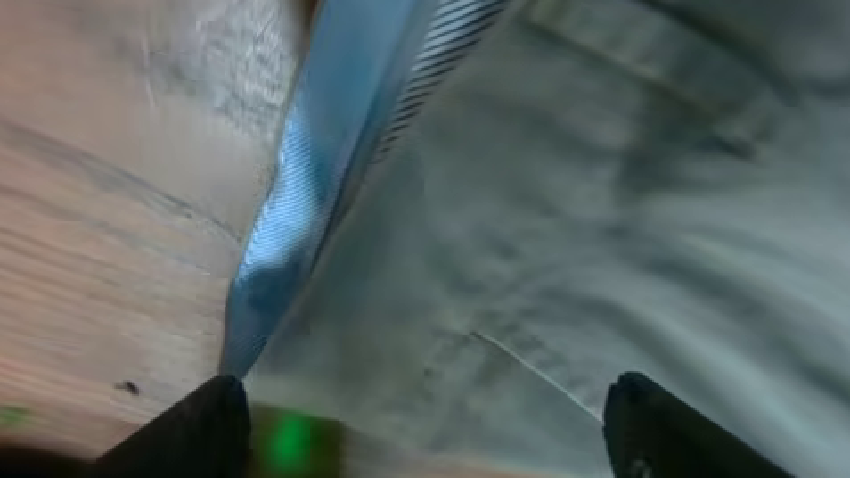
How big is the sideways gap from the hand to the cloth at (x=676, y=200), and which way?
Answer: 2.2 in to the right
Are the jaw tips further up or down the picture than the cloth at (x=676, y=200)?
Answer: Down
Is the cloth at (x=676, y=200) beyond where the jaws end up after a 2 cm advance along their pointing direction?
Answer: Yes
